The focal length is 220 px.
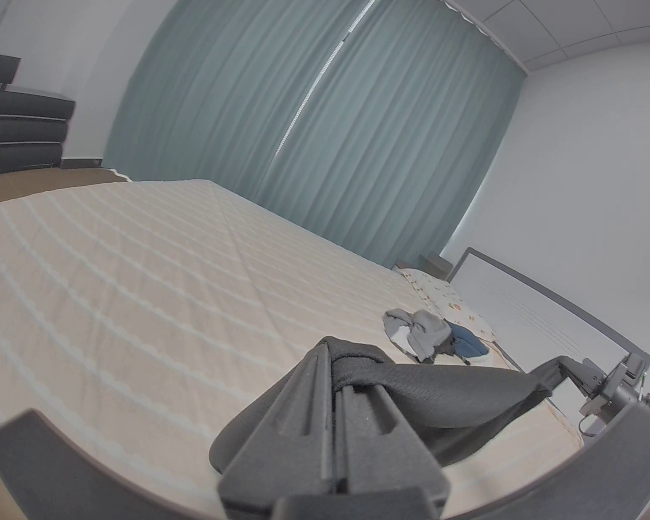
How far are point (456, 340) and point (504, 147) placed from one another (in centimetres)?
187.7

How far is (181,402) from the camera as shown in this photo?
0.231 metres

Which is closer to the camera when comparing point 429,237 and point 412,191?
point 412,191

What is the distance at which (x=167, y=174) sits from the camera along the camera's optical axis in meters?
1.474

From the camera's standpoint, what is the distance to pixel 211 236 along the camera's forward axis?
0.659 metres

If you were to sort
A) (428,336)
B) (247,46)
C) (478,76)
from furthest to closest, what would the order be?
(478,76) > (247,46) > (428,336)

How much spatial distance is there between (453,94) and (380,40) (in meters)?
0.759

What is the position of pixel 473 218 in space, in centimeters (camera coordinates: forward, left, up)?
(164.3, -129.3, 33.9)

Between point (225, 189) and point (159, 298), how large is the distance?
1087 mm

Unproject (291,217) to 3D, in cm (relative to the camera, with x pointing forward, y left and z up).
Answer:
(167.9, 26.0, 33.1)

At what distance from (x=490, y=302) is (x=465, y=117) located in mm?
1531

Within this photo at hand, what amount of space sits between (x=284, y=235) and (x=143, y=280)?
0.743m

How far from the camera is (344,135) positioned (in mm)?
1466

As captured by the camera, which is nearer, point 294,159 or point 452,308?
point 452,308

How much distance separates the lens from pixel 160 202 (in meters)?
0.656

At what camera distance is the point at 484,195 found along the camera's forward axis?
1.595 m

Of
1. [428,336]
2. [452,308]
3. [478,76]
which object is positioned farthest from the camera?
[478,76]

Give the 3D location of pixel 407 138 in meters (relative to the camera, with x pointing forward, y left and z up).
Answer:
(1.492, -0.649, 0.951)

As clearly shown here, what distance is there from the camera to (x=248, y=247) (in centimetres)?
73.7

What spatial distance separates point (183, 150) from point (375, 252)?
5.877 ft

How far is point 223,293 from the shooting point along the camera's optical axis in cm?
47.2

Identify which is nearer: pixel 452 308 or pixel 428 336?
pixel 428 336

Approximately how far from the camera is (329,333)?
21.48 inches
